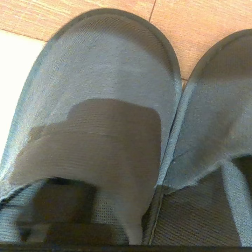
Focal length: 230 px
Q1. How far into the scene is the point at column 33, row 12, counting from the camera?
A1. Roughly 210 millimeters

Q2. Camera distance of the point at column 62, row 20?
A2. Roughly 207 millimeters

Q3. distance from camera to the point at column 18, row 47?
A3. Roughly 200 millimeters

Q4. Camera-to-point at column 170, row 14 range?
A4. Roughly 214 millimeters

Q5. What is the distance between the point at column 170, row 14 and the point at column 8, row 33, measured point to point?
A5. Roughly 144 millimeters

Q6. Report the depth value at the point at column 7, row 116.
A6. Roughly 179 millimeters

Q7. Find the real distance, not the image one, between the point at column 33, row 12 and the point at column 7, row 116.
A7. Roughly 99 millimeters

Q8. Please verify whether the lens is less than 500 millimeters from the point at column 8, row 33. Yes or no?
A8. Yes

